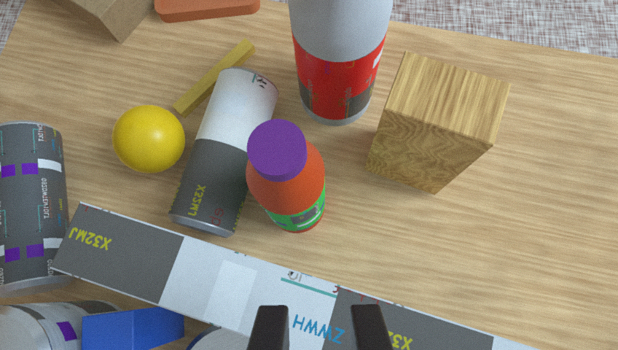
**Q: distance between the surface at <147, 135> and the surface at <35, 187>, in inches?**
3.8 inches

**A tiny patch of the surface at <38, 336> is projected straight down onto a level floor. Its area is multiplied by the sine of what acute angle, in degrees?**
45°

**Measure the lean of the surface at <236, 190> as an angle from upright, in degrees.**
32°

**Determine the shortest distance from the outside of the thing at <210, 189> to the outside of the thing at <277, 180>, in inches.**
0.6 inches

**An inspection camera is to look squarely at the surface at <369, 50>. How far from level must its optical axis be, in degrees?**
0°

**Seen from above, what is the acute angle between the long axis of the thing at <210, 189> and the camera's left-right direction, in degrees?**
75°

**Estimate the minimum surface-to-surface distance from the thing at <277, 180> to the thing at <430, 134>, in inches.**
1.6 inches

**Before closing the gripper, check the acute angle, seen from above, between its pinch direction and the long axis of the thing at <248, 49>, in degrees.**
47°

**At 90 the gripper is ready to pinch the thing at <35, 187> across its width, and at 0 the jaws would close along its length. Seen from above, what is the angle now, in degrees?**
76°

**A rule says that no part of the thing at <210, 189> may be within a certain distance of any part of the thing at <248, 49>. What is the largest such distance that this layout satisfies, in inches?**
0.5 inches

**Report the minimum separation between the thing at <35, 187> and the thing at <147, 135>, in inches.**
2.0 inches

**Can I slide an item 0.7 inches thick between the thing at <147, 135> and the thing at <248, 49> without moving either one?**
No

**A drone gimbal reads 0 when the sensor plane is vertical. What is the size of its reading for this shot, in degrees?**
74°

